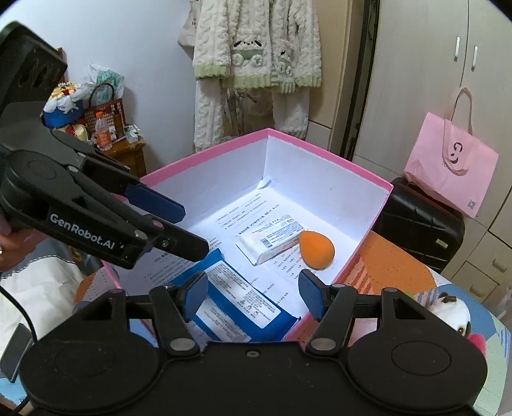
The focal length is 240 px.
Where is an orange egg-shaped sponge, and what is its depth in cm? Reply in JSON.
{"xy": [317, 249], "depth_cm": 28.3}
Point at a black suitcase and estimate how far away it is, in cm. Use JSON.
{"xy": [427, 228], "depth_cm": 64.4}
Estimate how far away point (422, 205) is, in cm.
66.4
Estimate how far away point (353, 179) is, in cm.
29.1
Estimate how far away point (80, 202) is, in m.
0.09
